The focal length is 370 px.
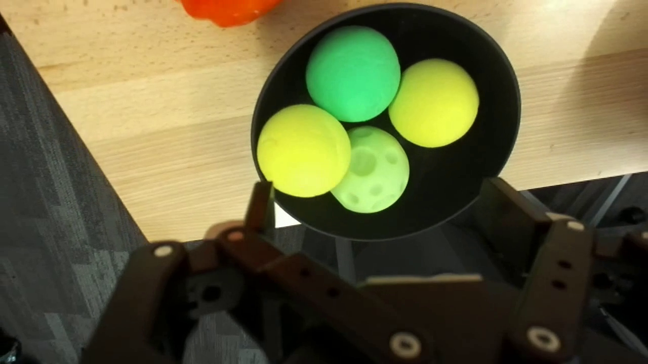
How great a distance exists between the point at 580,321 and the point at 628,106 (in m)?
0.295

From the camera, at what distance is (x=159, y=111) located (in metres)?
0.284

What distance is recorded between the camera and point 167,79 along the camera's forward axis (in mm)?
270

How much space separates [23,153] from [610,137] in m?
1.417

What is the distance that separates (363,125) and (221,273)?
0.652 ft

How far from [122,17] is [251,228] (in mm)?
213

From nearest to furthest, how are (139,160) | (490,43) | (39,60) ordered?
(490,43)
(39,60)
(139,160)

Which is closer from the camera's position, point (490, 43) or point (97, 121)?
point (490, 43)

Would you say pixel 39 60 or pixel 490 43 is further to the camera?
pixel 39 60

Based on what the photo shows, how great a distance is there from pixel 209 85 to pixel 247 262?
209 millimetres

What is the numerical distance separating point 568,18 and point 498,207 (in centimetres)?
19.0

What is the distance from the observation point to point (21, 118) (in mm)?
1070

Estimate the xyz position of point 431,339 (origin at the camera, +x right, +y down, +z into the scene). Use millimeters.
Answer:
(19, 28, 67)

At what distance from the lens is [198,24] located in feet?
0.819

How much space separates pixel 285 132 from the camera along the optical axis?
0.712ft

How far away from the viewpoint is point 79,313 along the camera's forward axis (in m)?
1.534

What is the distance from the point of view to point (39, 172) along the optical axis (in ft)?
3.831

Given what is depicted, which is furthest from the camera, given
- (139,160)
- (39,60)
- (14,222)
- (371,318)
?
(14,222)

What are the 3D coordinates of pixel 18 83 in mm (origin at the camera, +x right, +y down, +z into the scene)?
(-835, -275, 1015)

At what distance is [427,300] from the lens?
0.281 ft

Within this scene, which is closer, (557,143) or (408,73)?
(408,73)

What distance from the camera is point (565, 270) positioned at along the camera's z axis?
0.086 meters

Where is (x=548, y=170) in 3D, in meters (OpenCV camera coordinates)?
(0.188, -0.011, 0.314)
